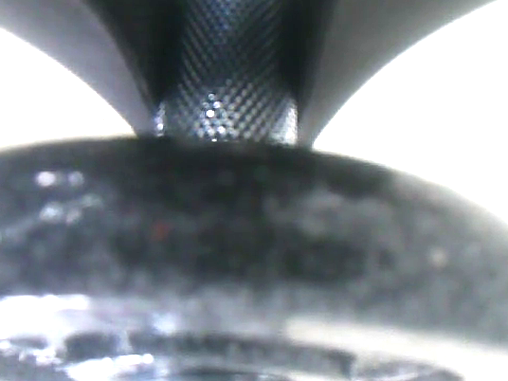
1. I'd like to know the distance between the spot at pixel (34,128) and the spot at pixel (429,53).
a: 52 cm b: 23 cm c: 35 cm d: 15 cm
d
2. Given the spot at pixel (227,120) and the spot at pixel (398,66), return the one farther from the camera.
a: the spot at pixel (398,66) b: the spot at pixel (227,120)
a
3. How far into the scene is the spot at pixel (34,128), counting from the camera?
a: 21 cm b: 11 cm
a
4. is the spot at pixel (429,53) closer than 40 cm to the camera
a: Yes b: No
a
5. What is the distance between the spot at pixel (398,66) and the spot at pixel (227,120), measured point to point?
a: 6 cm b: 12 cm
b
